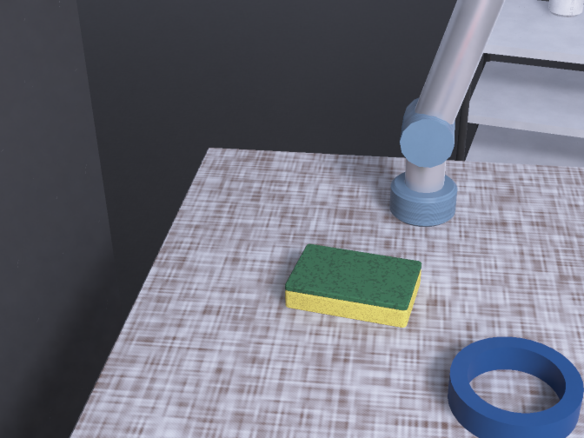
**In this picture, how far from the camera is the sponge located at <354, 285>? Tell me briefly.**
I'd say 78.8 centimeters.

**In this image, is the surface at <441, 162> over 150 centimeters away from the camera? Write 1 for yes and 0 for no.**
0

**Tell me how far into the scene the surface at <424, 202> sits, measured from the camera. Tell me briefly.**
I'd say 89.9 centimeters.

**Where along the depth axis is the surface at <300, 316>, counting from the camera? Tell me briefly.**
79.3 centimeters from the camera.

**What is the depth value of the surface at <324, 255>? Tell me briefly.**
The camera is 82.9 centimeters from the surface at <324, 255>.

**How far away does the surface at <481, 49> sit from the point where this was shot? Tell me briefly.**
Roughly 82.8 centimeters.

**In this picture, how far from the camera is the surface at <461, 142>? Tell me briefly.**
Its depth is about 171.2 centimeters.

